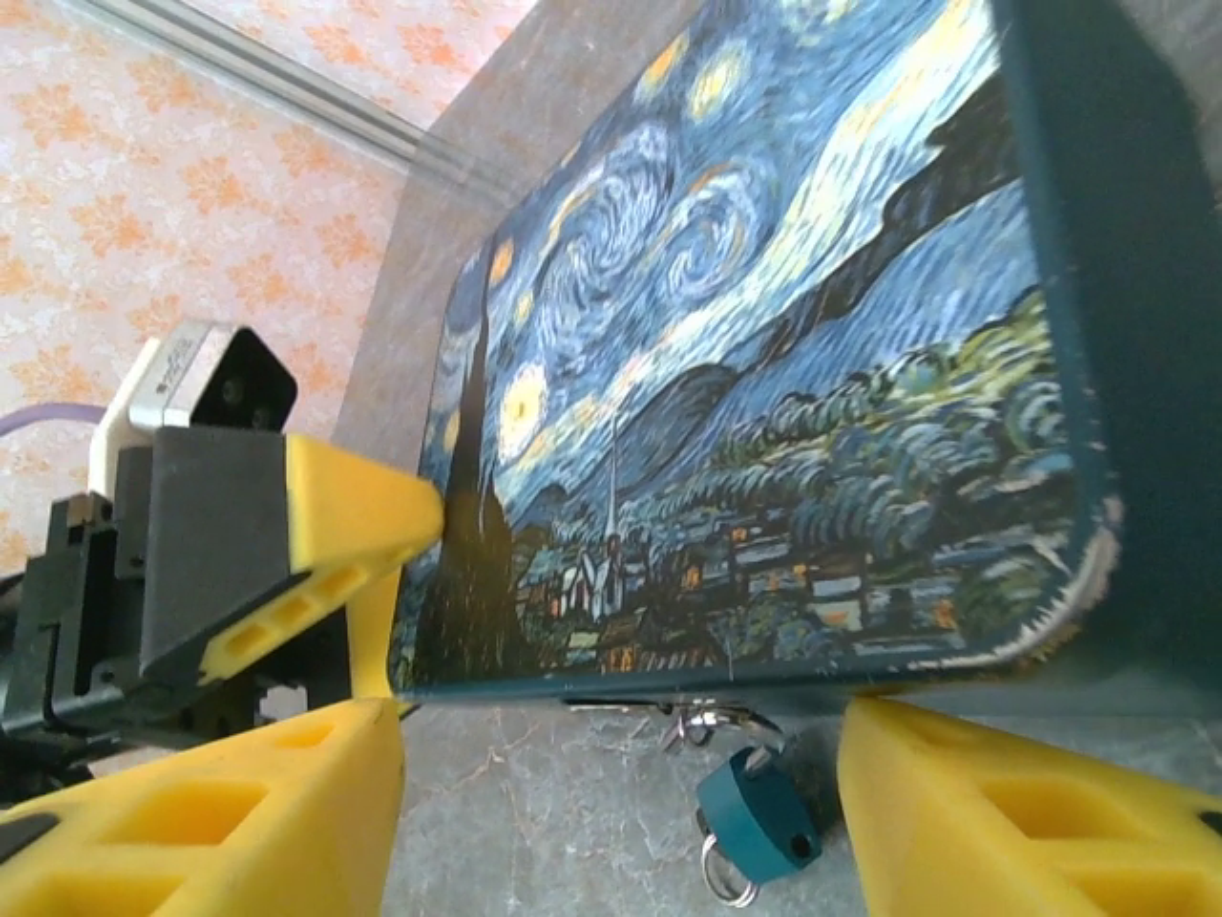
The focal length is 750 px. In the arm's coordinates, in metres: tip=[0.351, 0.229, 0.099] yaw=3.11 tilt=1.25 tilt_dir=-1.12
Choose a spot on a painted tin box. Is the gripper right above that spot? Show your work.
Painted tin box: at (764, 325)
Where the gripper would land: (668, 739)
Offset right in the image ≈ 0.026 m
Offset up in the image ≈ 0.050 m
Image right, in the arm's axes = (cos(yaw), sin(yaw)) = (cos(3.11), sin(3.11)) = (-1.000, 0.032)
Image up, in the arm's axes = (-sin(yaw), cos(yaw)) = (-0.032, -1.000)
Move = offset right × image right + offset up × image up = 0.026 × (-1.000, 0.032) + 0.050 × (-0.032, -1.000) = (-0.028, -0.049) m
Target = tip + move = (0.351, 0.229) + (-0.028, -0.049) = (0.323, 0.180) m
Distance to move = √((-0.028)² + (-0.049)²) = 0.056 m
Lined up (within 0.02 m)? 0.056 ≥ 0.02, so no
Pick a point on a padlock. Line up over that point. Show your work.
Padlock: at (762, 812)
Where the gripper would land: (668, 739)
Offset right in the image ≈ -0.040 m (measured parallel to the ground, though from here the point appears right of the landing spot)
Offset up in the image ≈ -0.002 m
Image right, in the arm's axes = (cos(yaw), sin(yaw)) = (cos(3.11), sin(3.11)) = (-1.000, 0.032)
Image up, in the arm's axes = (-sin(yaw), cos(yaw)) = (-0.032, -1.000)
Move = offset right × image right + offset up × image up = -0.040 × (-1.000, 0.032) + (-0.002) × (-0.032, -1.000) = (0.040, 0.001) m
Target = tip + move = (0.351, 0.229) + (0.040, 0.001) = (0.391, 0.230) m
Distance to move = √(0.040² + 0.001²) = 0.040 m
Lined up before moving (within 0.02 m)? 0.040 ≥ 0.02, so no
